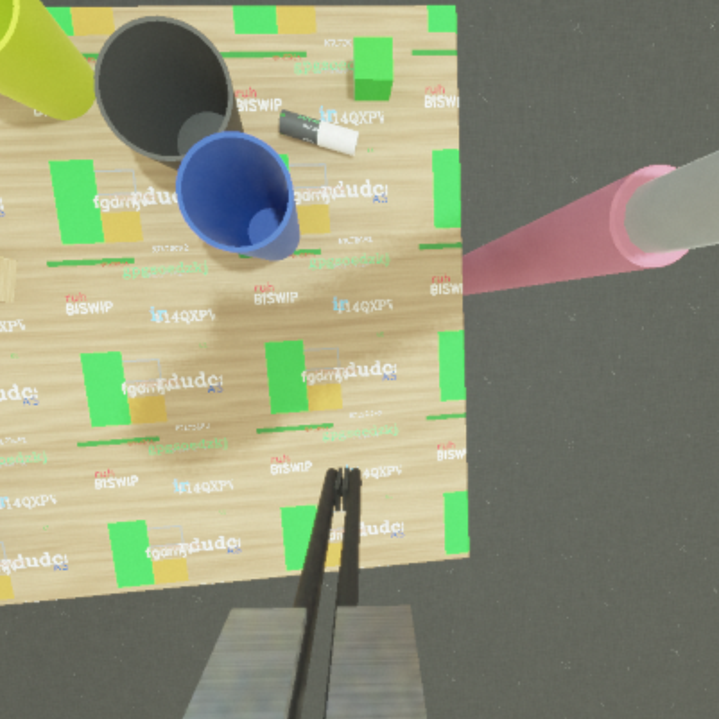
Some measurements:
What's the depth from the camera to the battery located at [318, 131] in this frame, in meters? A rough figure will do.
Measured from the camera, the battery located at [318, 131] is 0.30 m away.
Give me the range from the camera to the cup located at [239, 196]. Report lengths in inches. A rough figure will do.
The estimated depth of the cup located at [239, 196] from the camera is 11 in.
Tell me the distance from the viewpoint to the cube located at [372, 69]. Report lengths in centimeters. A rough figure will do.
The estimated depth of the cube located at [372, 69] from the camera is 29 cm.
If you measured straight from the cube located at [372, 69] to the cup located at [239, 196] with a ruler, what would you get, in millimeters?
The 3D distance between the cube located at [372, 69] and the cup located at [239, 196] comes to 145 mm.
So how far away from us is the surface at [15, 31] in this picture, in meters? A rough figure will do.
Along the camera's viewing axis, the surface at [15, 31] is 0.23 m out.
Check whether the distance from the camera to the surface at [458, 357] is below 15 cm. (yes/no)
no
